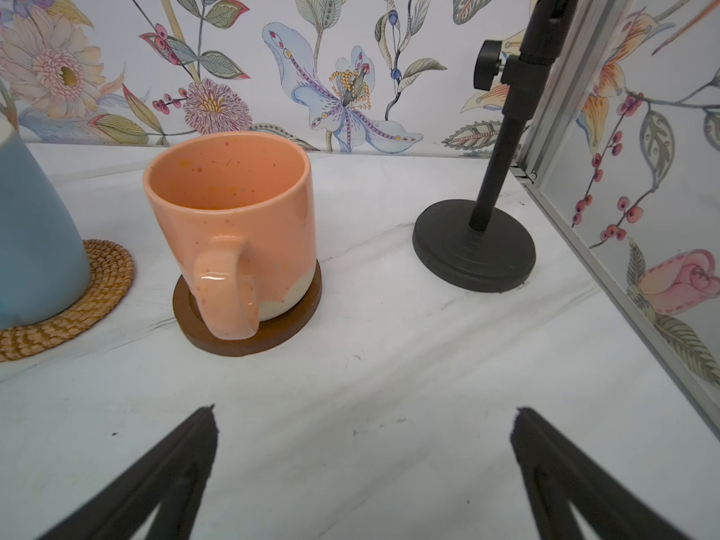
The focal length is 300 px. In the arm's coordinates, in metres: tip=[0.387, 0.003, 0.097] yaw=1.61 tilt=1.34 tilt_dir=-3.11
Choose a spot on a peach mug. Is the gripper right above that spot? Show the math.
Peach mug: pixel (228, 188)
Going straight down, the gripper lands at: (355, 508)
Offset right in the image ≈ -0.100 m
Offset up in the image ≈ 0.156 m
Image right, in the arm's axes = (cos(yaw), sin(yaw)) = (cos(1.61), sin(1.61)) = (-0.039, 0.999)
Image up, in the arm's axes = (-sin(yaw), cos(yaw)) = (-0.999, -0.039)
Move = offset right × image right + offset up × image up = -0.100 × (-0.039, 0.999) + 0.156 × (-0.999, -0.039) = (-0.152, -0.106) m
Target = tip + move = (0.387, 0.003) + (-0.152, -0.106) = (0.235, -0.103) m
Distance to move = √((-0.152)² + (-0.106)²) = 0.185 m
Lined up (within 0.02 m)? 0.185 ≥ 0.02, so no
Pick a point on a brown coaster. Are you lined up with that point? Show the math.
Brown coaster: pixel (12, 344)
Going straight down, the gripper lands at: (355, 508)
Offset right in the image ≈ -0.223 m
Offset up in the image ≈ 0.073 m
Image right, in the arm's axes = (cos(yaw), sin(yaw)) = (cos(1.61), sin(1.61)) = (-0.039, 0.999)
Image up, in the arm's axes = (-sin(yaw), cos(yaw)) = (-0.999, -0.039)
Move = offset right × image right + offset up × image up = -0.223 × (-0.039, 0.999) + 0.073 × (-0.999, -0.039) = (-0.064, -0.226) m
Target = tip + move = (0.387, 0.003) + (-0.064, -0.226) = (0.323, -0.223) m
Distance to move = √((-0.064)² + (-0.226)²) = 0.235 m
Lined up (within 0.02 m)? 0.235 ≥ 0.02, so no
